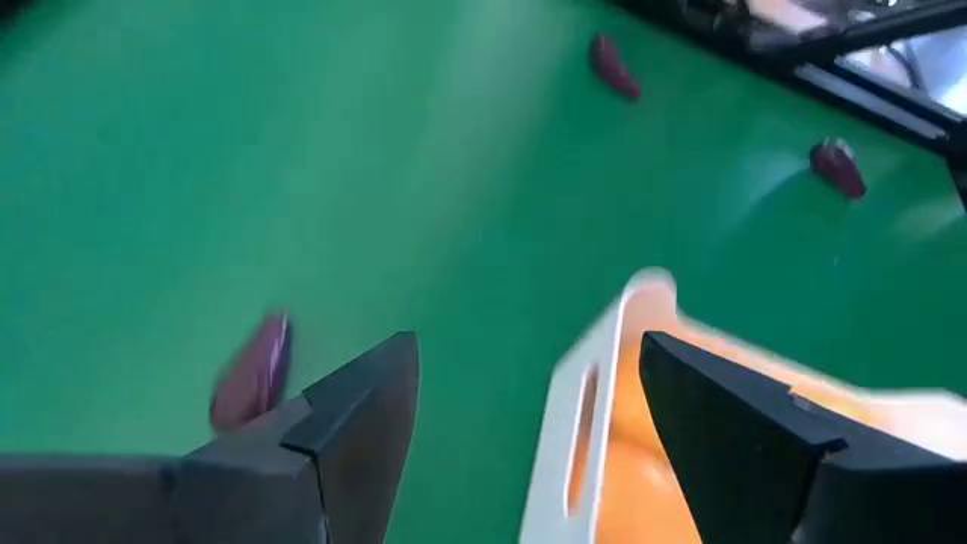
Input: How far away from the fingertips is the purple vegetable at (x=254, y=370)?
Options: 0.139 m | 0.090 m
Output: 0.139 m
